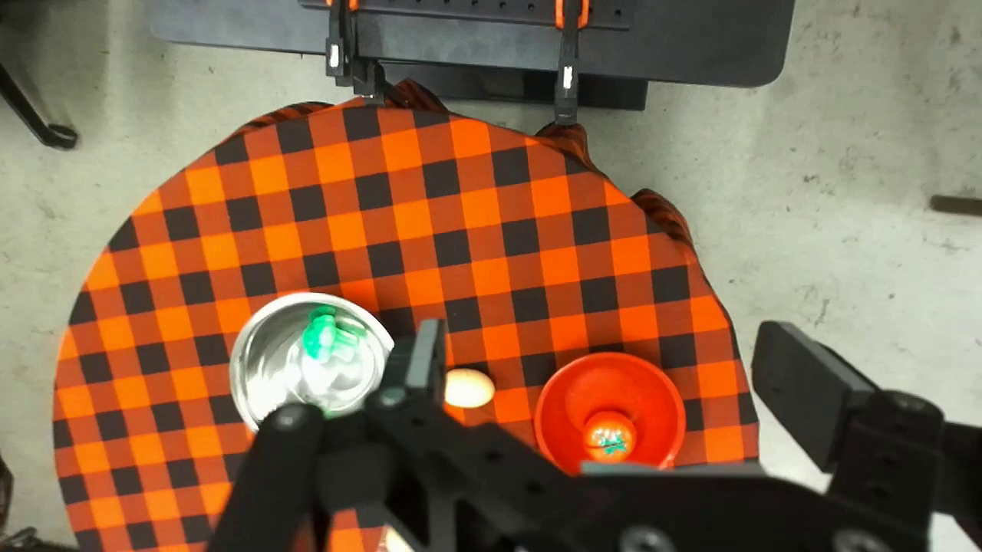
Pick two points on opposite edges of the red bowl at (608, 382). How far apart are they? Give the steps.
Real span ≈ 16.3 cm
Edges: (534, 417), (682, 406)
Span in pixels = sqrt((682 - 534)^2 + (417 - 406)^2) = 148 px
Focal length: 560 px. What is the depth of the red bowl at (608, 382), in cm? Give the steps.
Distance from the camera = focal length * real span / span in pixels = 560 * 16.3 / 148 = 61.7 cm
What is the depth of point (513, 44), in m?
0.513
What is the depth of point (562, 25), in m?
0.494
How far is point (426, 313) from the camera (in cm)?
67.9
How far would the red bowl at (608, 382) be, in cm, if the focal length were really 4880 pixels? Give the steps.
Distance from the camera = focal length * real span / span in pixels = 4880 * 16.3 / 148 = 537.5 cm
